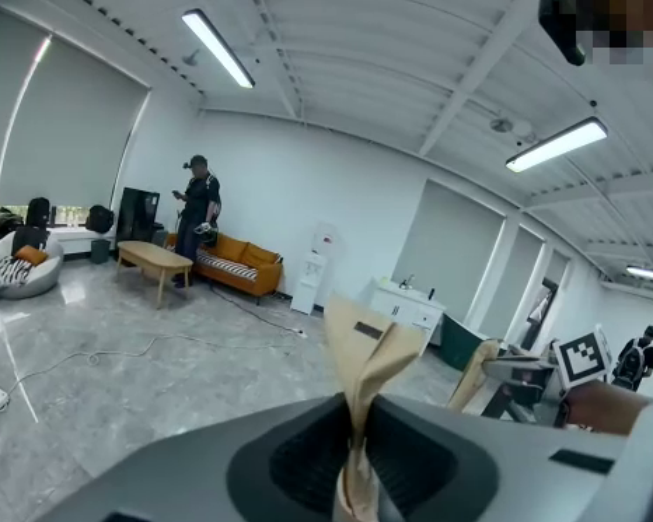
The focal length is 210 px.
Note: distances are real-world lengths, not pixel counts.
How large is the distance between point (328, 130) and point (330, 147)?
289 mm

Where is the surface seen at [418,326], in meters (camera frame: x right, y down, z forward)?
(1.235, 0.877, 2.579)

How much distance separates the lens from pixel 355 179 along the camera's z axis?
3070 millimetres

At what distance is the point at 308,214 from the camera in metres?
3.175

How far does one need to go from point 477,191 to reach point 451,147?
2.915ft

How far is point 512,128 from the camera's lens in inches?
49.14

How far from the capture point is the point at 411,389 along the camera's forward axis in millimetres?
1739

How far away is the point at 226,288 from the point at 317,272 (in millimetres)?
1332

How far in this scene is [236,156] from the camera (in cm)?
325.3

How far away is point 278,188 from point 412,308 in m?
2.632

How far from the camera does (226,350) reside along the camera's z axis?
1626 mm

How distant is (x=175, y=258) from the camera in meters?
2.161

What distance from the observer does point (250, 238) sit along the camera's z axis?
331.0 cm

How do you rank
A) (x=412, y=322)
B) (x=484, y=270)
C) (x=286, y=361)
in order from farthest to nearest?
(x=484, y=270), (x=412, y=322), (x=286, y=361)

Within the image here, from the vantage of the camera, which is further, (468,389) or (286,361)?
(286,361)

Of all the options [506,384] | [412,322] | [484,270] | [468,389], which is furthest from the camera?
[484,270]

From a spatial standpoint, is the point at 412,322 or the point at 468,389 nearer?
the point at 468,389

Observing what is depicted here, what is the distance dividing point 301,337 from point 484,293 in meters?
2.956

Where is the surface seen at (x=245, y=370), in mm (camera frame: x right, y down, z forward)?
(-642, 825, 1464)

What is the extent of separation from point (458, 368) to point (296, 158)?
3978 millimetres

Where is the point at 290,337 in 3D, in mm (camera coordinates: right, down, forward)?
(-396, 820, 2168)

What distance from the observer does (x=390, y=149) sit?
297.4cm

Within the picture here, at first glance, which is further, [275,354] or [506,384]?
[275,354]
